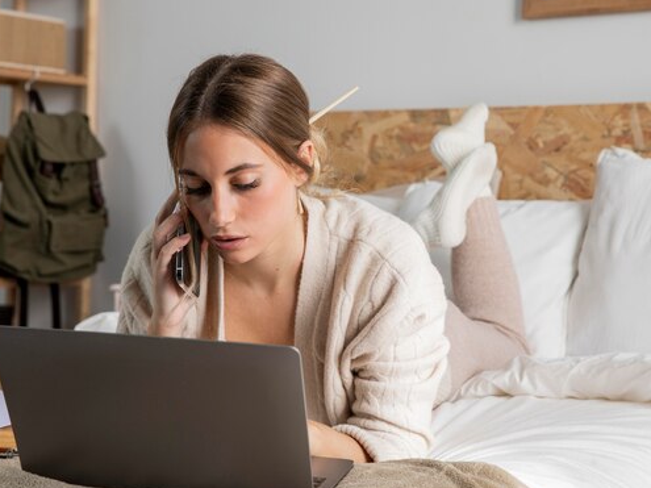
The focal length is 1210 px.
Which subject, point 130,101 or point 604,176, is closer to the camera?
point 604,176

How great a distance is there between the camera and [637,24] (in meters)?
2.70

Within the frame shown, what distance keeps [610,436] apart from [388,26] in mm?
1597

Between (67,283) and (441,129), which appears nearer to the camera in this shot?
(441,129)

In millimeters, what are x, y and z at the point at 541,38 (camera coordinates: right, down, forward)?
(505, -480, 2831)

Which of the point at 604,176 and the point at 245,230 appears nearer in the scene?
the point at 245,230

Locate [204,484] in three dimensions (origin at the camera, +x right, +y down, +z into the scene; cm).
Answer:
(-12, 23, 115)

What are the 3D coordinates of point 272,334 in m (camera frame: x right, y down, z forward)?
(-0.07, 0.13, 1.68)

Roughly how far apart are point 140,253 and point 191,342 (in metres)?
0.66

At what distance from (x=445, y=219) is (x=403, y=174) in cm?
67

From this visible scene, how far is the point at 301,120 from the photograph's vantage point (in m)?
1.60

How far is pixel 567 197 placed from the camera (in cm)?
274

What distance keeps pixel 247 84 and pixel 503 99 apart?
4.83 ft

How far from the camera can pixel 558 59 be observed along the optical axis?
281 centimetres

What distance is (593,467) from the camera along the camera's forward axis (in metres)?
1.57

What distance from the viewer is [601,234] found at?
7.72 ft

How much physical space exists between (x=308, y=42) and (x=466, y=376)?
1.35 m

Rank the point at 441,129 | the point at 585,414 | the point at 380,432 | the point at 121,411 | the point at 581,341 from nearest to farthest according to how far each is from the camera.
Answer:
the point at 121,411 → the point at 380,432 → the point at 585,414 → the point at 581,341 → the point at 441,129

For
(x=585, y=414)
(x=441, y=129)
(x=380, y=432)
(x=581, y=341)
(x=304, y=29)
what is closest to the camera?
(x=380, y=432)

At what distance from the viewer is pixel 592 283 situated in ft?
7.61

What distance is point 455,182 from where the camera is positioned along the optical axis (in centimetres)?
237

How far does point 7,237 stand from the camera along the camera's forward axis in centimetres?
350

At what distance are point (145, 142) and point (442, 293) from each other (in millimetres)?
2114
